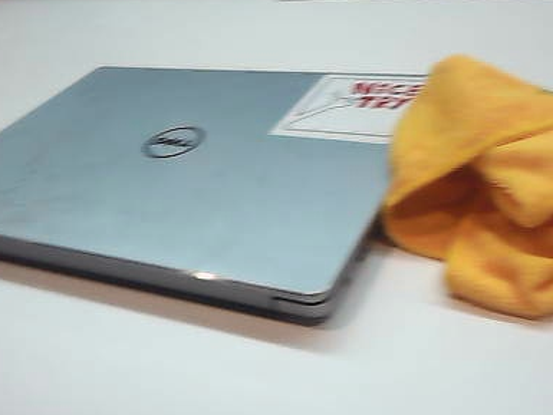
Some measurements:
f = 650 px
Input: What's the camera depth reading for pixel (520, 252)?
A) 52.5 cm B) 8.8 cm C) 16.0 cm D) 28.9 cm
Output: D)
Input: Would you say pixel (479, 138) or pixel (306, 405) is farther from the camera?
A) pixel (479, 138) B) pixel (306, 405)
Output: A)
Input: Is pixel (460, 160) less than 50 cm away from where the picture was taken?
A) No B) Yes
Output: B)
Input: From the camera, how far is pixel (345, 201)?
A) 298.9 cm B) 70.4 cm C) 145.1 cm D) 34.2 cm
Output: D)
